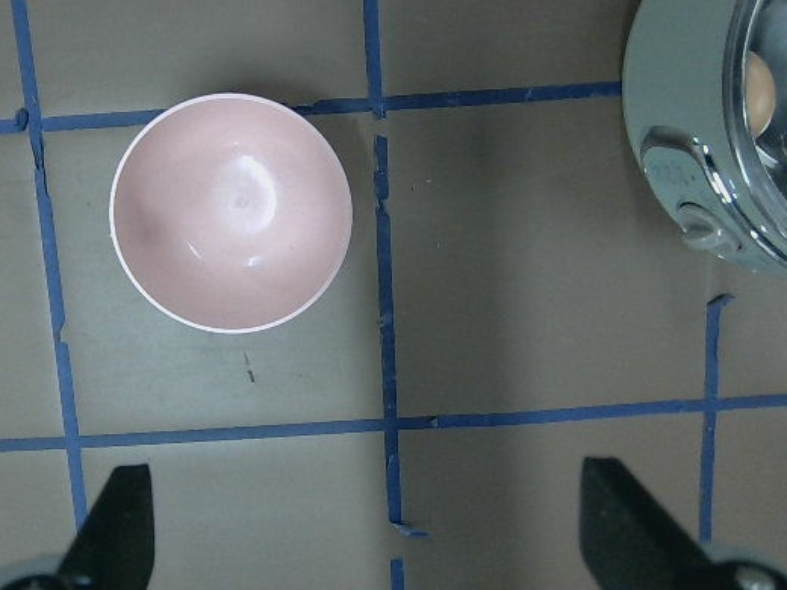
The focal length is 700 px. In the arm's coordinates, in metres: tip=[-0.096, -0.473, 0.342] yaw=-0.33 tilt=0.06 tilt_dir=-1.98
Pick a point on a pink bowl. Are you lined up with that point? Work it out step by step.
Pink bowl: pixel (230, 212)
Spot straight below the gripper: (327, 243)
Error right in the image: about -0.067 m
Error up in the image: about 0.017 m
Image right, in the arm's axes = (cos(yaw), sin(yaw)) = (cos(-0.33), sin(-0.33)) = (0.946, -0.324)
Image up, in the arm's axes = (-sin(yaw), cos(yaw)) = (0.324, 0.946)
Move = error right * image right + error up * image up = -0.067 * (0.946, -0.324) + 0.017 * (0.324, 0.946) = (-0.058, 0.038) m
Goal = tip + move = (-0.096, -0.473) + (-0.058, 0.038) = (-0.154, -0.435) m
Length of the move = sqrt((-0.058)^2 + 0.038^2) = 0.069 m
Lined up (within 0.02 m)? 0.069 >= 0.02, so no
